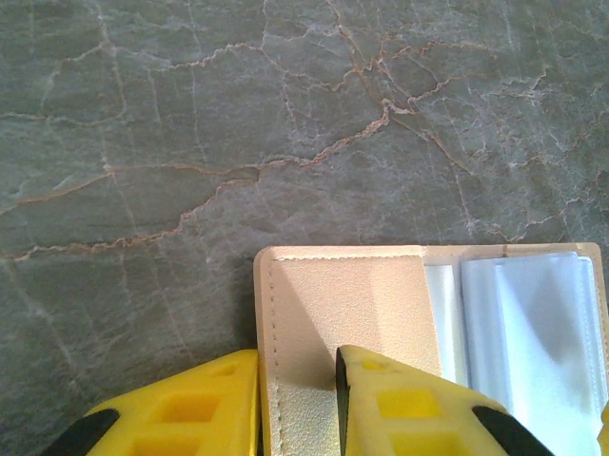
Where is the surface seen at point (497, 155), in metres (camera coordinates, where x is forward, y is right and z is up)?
(0.151, 0.080, 0.030)

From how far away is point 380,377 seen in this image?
0.073 meters

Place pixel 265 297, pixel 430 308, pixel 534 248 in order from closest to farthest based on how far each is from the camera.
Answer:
pixel 265 297, pixel 430 308, pixel 534 248

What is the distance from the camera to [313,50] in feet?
0.381

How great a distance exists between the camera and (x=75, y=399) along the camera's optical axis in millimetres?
77

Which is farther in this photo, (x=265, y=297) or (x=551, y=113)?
(x=551, y=113)

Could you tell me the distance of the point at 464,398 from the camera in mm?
65

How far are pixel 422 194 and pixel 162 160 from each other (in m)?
0.085

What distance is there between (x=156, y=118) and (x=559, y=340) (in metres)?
0.153

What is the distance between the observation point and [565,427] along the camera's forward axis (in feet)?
0.428

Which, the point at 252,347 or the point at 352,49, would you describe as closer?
the point at 252,347

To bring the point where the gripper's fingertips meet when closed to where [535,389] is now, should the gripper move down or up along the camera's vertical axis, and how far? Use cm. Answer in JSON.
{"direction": "down", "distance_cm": 2.1}

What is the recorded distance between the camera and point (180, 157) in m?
0.093

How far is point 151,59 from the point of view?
0.093 meters

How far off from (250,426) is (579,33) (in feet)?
0.804

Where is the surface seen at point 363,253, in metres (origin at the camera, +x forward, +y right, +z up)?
(0.107, 0.018, -0.007)

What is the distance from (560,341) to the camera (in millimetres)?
135

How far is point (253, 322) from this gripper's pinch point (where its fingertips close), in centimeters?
1.7

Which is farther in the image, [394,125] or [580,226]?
[580,226]

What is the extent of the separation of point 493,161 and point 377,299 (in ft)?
0.279

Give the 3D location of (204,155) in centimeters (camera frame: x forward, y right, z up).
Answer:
(9.6, -2.5, 1.9)

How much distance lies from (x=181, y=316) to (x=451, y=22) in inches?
5.88

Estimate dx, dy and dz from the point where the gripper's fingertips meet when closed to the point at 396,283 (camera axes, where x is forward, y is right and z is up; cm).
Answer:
(1.6, 2.7, 1.9)

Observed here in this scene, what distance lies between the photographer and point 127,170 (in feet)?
0.286

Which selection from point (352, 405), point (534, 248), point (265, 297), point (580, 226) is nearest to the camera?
point (352, 405)

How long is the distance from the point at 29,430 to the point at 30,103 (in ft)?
0.222

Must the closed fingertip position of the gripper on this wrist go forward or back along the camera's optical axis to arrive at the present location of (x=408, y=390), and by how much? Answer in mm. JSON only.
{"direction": "back", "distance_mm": 24}
